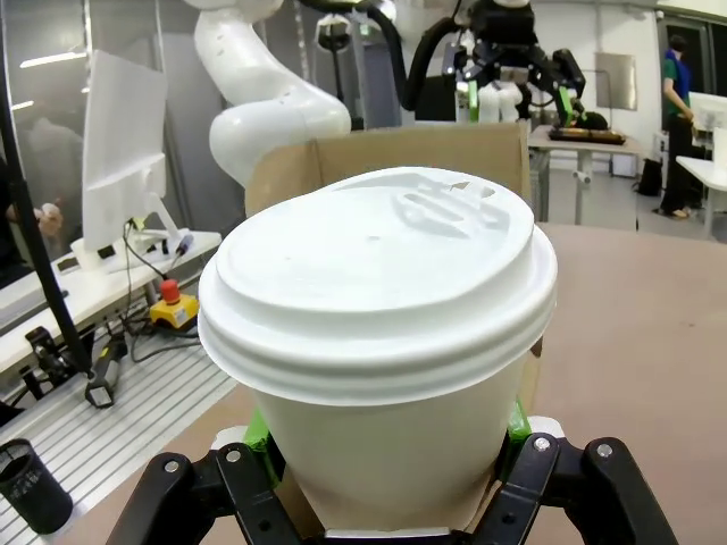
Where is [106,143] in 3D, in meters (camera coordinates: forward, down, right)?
(0.651, -0.262, -0.490)

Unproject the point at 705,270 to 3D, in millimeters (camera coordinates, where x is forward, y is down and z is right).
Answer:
(456, -15, 500)

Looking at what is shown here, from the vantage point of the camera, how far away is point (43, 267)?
16.20 inches

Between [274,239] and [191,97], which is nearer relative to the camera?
[274,239]

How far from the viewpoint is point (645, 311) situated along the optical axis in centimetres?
39.8

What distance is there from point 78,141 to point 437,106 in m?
2.588

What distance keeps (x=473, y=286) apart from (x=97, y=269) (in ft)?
3.573

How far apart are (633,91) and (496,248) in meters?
6.271

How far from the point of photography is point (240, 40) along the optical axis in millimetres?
589

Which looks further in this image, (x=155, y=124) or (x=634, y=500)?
(x=155, y=124)

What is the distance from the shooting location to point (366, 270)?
75mm

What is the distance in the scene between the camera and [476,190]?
0.098m

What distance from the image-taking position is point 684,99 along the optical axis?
2781 mm

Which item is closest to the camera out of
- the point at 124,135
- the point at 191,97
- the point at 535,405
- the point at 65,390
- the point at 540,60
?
the point at 535,405

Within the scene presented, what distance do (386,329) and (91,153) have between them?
0.742 meters

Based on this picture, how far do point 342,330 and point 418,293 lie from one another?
0.014 m

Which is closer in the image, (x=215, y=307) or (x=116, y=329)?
(x=215, y=307)

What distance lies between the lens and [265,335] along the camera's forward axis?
70 millimetres

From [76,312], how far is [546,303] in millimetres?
862

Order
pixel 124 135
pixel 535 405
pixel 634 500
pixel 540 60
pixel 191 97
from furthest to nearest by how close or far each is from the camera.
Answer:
pixel 191 97, pixel 124 135, pixel 540 60, pixel 535 405, pixel 634 500

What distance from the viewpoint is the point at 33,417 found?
0.544 m

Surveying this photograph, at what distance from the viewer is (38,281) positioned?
0.869m

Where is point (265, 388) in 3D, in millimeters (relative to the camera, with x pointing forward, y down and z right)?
(72, 19, -18)
